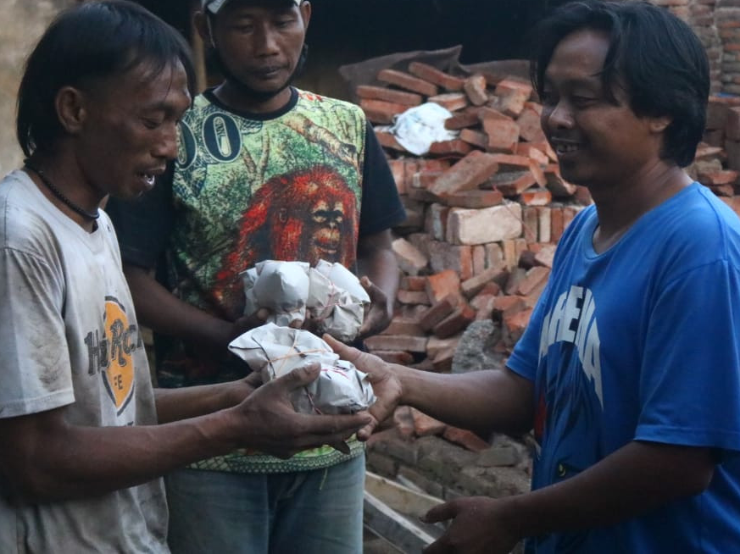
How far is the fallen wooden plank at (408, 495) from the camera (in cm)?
562.9
